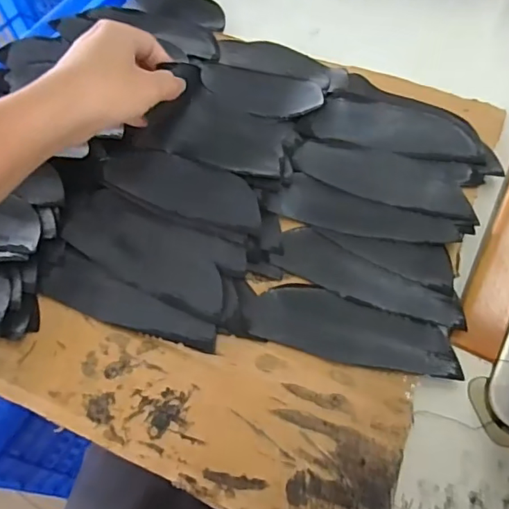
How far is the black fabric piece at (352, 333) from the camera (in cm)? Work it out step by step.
Edges: (244, 303), (461, 370)
Actual span: about 14.6 cm
Span in pixels = sqrt((461 - 244)^2 + (370 - 303)^2) = 227 px
Focal length: about 500 px
Depth = focal length * actual span / span in pixels = 500 * 14.6 / 227 = 32.2 cm
